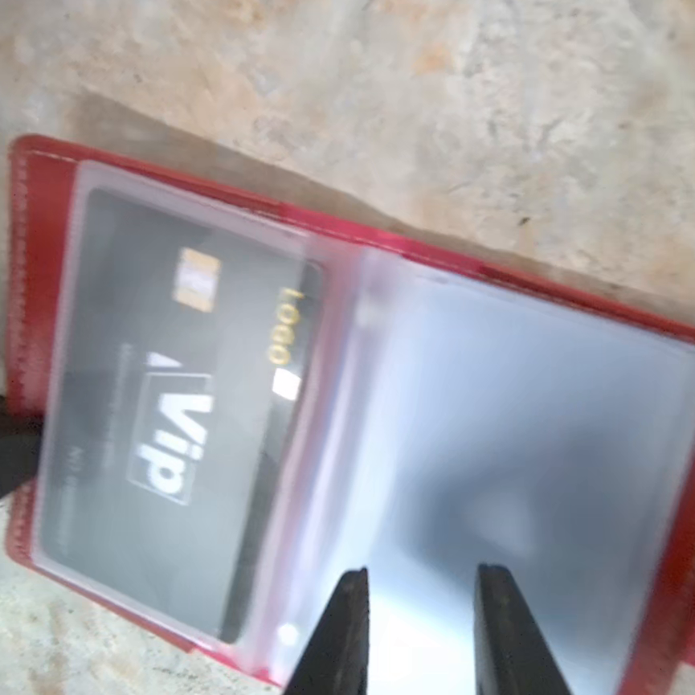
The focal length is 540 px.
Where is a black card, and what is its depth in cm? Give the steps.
Location: (194, 309)
Opposite edges: (114, 600), (206, 224)
Size in pixels = √((206 - 114)² + (600 - 224)²) = 387 px
Physical size ≈ 9.0 cm
Distance = focal length × physical size / size in pixels = 540 × 9.0 / 387 = 12.6 cm
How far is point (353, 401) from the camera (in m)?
0.118
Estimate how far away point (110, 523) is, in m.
0.129
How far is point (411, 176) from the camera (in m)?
0.115
